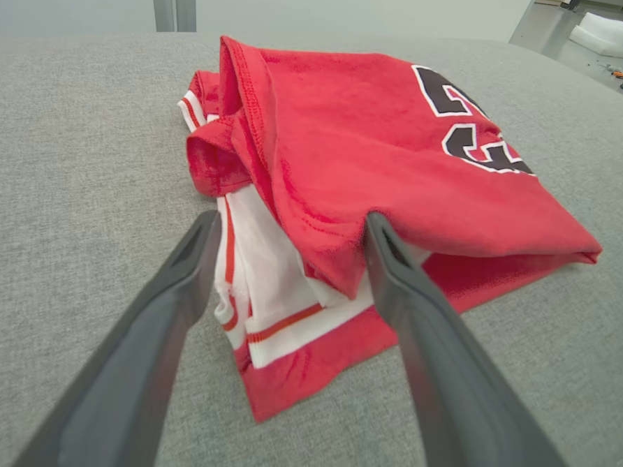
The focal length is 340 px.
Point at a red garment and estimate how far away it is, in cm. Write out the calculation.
Pixel: (356, 137)
Endpoints: (220, 53), (516, 287)
Size in pixels = sqrt((516 - 220)^2 + (287 - 53)^2) = 377 px
Physical size ≈ 20.2 cm
Distance = focal length * physical size / size in pixels = 340 * 20.2 / 377 = 18.2 cm
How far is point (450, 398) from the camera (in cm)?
5.6
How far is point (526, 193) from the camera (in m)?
0.191
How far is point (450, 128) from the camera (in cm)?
20.7
